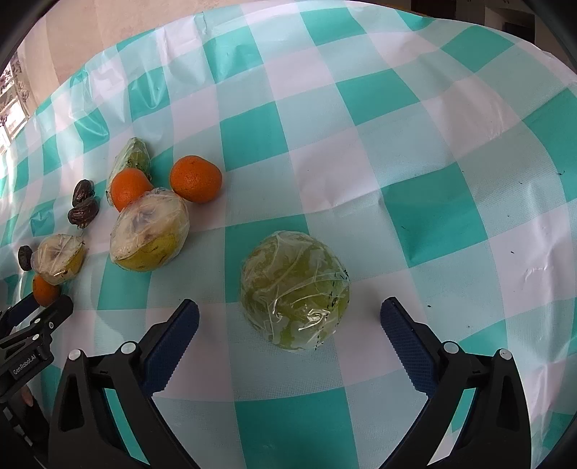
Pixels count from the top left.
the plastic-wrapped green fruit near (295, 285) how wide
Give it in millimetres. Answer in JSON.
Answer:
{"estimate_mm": 54}
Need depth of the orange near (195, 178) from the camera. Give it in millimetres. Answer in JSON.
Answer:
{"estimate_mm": 138}
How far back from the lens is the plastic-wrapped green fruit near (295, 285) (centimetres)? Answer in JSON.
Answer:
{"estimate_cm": 9.2}
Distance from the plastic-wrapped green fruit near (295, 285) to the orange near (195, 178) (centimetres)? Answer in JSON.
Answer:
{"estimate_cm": 10.2}
